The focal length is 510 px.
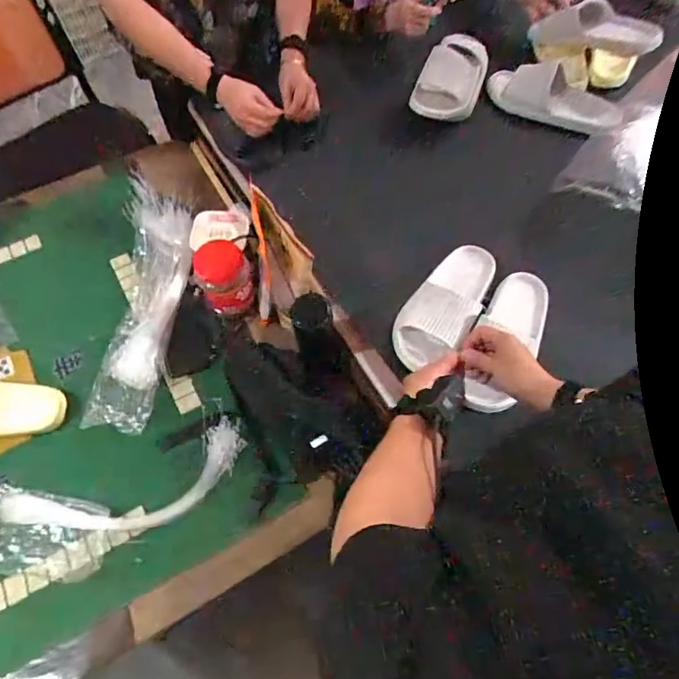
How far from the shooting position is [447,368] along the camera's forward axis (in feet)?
2.27

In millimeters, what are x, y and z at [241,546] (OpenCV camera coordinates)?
(-148, 314, 778)

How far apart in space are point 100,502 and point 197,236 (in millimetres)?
514

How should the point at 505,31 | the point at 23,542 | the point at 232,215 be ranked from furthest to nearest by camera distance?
the point at 505,31 > the point at 232,215 > the point at 23,542

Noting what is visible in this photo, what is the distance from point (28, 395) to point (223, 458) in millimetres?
354

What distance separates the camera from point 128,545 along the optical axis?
782 mm

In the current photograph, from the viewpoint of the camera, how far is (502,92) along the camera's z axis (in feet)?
3.64

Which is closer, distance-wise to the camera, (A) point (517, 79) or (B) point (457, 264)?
(B) point (457, 264)

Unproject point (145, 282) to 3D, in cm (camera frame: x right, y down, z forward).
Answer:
(-38.5, -11.4, 101.6)

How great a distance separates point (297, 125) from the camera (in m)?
1.12

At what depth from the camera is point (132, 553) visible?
782mm

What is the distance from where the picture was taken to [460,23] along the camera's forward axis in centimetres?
131.9

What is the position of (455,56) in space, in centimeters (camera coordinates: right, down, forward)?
(24.1, -58.7, 106.6)

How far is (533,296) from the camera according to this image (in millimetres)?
820

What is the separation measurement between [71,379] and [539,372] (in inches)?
31.26

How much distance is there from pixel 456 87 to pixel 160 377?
0.82 meters

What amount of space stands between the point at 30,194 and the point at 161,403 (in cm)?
63.4

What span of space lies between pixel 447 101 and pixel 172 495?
92.2cm

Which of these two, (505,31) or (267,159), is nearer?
(267,159)

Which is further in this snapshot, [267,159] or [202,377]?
[267,159]

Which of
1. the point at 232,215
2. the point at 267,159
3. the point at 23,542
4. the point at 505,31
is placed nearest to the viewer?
the point at 23,542

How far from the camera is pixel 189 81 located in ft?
3.56

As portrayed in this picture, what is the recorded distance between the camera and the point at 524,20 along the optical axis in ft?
4.27
